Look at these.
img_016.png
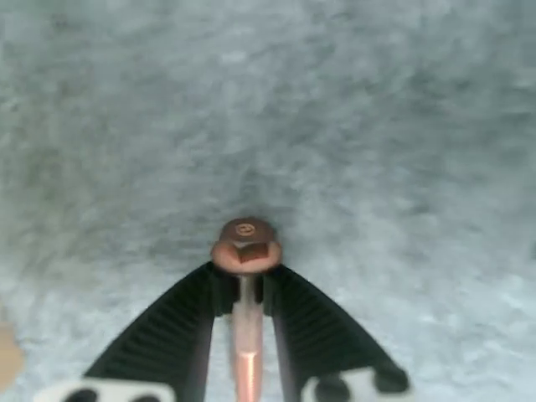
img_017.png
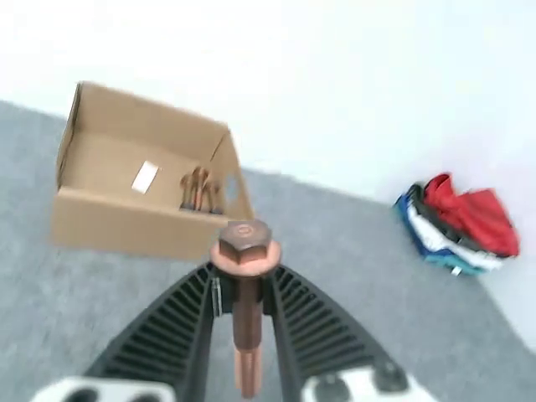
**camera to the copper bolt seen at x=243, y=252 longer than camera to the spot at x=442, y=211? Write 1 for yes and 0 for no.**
0

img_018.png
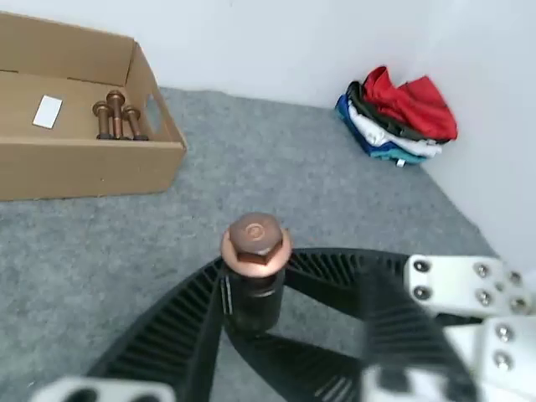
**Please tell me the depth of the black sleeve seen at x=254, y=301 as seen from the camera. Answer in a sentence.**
In this image, the depth of the black sleeve seen at x=254, y=301 is roughly 12.2 centimetres.

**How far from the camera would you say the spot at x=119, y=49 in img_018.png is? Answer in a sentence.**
From the lens, the spot at x=119, y=49 in img_018.png is about 44.0 centimetres away.

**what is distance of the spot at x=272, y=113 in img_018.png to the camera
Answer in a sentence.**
Relative to the camera, the spot at x=272, y=113 in img_018.png sits at a depth of 61.4 centimetres.

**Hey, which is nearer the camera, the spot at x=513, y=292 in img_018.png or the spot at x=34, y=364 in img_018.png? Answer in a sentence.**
When the spot at x=513, y=292 in img_018.png and the spot at x=34, y=364 in img_018.png are compared by distance to the camera, the closer is the spot at x=513, y=292 in img_018.png.

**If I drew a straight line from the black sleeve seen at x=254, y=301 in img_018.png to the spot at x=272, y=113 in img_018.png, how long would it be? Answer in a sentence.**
The direct distance between the black sleeve seen at x=254, y=301 in img_018.png and the spot at x=272, y=113 in img_018.png works out to 52.3 centimetres.

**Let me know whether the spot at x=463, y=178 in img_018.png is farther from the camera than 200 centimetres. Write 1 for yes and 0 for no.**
0

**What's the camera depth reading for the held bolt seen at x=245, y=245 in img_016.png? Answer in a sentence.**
The distance between the lens and the held bolt seen at x=245, y=245 in img_016.png is 10.9 centimetres.

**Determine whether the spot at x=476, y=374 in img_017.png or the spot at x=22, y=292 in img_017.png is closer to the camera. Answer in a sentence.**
Out of the spot at x=476, y=374 in img_017.png and the spot at x=22, y=292 in img_017.png, closest to the camera is the spot at x=22, y=292 in img_017.png.

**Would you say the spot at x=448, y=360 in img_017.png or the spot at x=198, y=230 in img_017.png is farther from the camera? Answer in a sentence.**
Of the spot at x=448, y=360 in img_017.png and the spot at x=198, y=230 in img_017.png, the more distant from the viewpoint is the spot at x=448, y=360 in img_017.png.

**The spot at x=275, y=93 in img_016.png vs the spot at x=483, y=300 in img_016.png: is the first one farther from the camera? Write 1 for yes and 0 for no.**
0

